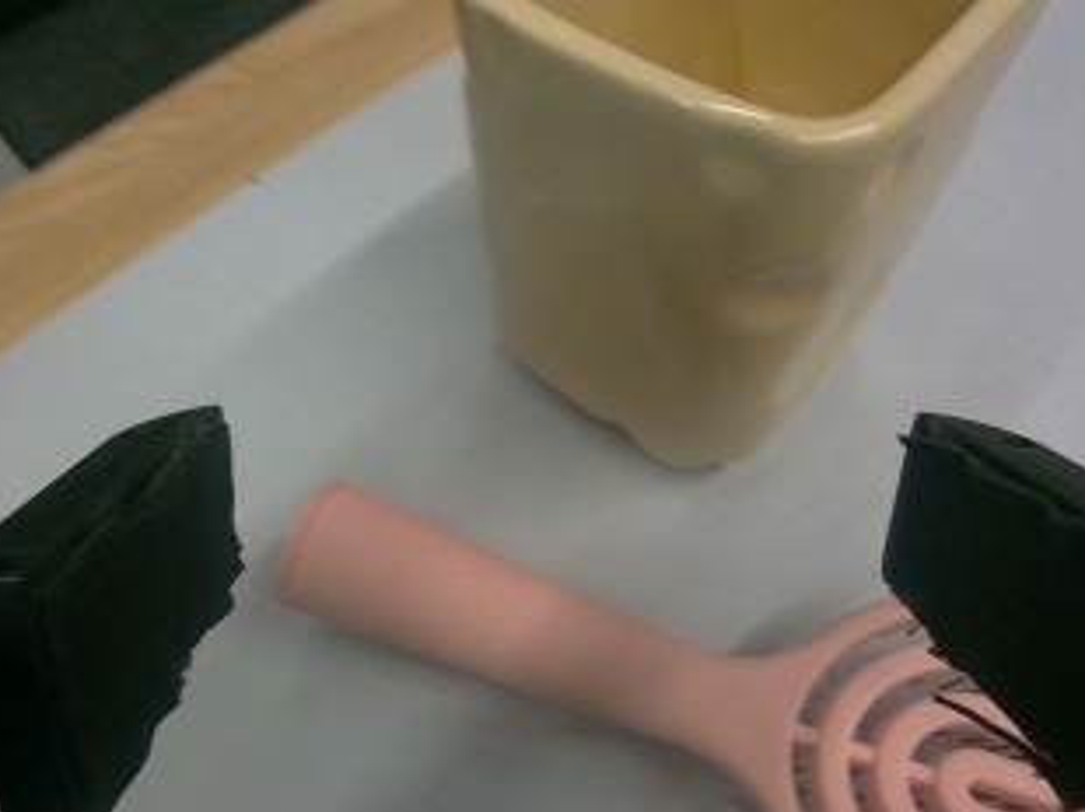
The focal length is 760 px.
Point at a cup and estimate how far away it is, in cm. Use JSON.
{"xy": [722, 138], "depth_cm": 10.7}
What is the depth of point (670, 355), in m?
0.155
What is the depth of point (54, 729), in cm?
6.0
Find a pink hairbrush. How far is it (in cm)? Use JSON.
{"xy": [862, 761], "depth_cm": 13.8}
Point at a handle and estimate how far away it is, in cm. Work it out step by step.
Location: (383, 575)
Opposite edges: (295, 534), (677, 700)
Span in the image = √((677 − 295)² + (700 − 534)²) = 417 px
Actual span ≈ 8.5 cm
Distance from the camera = focal length × actual span ÷ span in the image = 760 × 8.5 ÷ 417 = 15.5 cm
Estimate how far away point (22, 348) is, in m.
0.237
